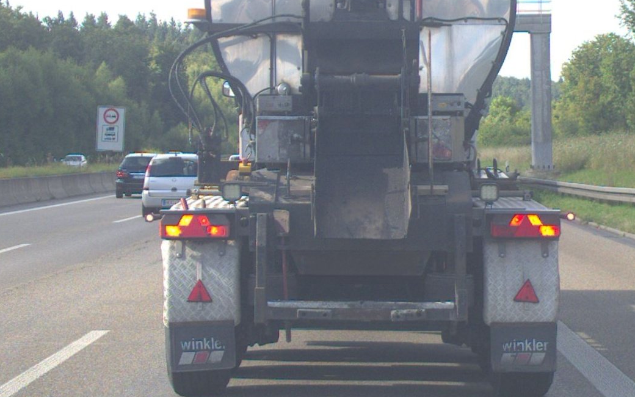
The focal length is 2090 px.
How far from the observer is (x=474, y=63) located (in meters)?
13.2

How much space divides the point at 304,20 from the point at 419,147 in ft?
3.58

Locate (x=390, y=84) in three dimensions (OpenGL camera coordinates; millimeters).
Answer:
(451, 699, -12896)

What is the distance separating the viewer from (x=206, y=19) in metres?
13.0

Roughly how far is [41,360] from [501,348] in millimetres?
4108

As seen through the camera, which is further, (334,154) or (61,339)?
(61,339)

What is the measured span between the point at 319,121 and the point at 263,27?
668 mm

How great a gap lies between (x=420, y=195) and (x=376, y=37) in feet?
3.55

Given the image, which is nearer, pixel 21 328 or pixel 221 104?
pixel 221 104

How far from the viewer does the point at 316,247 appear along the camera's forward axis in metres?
12.5

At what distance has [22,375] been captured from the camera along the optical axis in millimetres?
14410

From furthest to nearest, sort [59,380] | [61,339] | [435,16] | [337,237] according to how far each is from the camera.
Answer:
[61,339], [59,380], [435,16], [337,237]

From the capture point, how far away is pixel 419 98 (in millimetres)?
12968

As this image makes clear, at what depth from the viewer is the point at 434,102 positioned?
1314 cm

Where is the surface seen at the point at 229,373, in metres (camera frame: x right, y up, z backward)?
(-0.53, -1.04, -12.56)

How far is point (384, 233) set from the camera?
40.5 ft

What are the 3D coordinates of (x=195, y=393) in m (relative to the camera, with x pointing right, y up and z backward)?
(-0.74, -1.18, -12.74)

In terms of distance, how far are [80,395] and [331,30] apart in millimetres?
2801

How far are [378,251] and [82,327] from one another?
21.4 feet

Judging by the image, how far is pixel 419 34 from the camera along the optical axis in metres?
12.9

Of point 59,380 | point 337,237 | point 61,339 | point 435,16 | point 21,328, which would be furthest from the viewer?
point 21,328

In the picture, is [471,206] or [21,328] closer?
[471,206]

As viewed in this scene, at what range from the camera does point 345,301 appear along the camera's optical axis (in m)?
14.3
